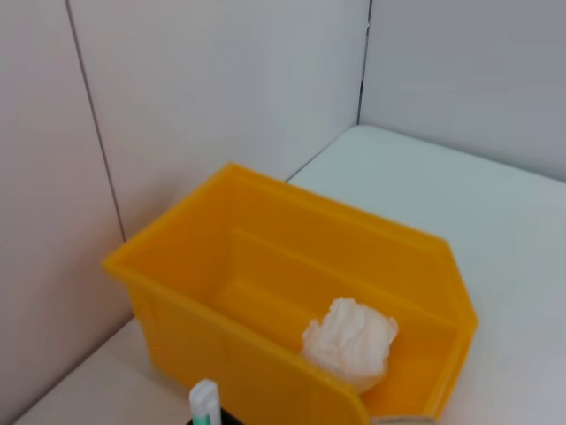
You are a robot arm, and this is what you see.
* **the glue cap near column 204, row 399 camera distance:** 263 mm
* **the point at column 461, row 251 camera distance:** 517 mm
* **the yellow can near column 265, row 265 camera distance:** 455 mm
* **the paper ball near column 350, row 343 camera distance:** 369 mm
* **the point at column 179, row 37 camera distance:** 395 mm
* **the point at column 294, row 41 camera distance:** 519 mm
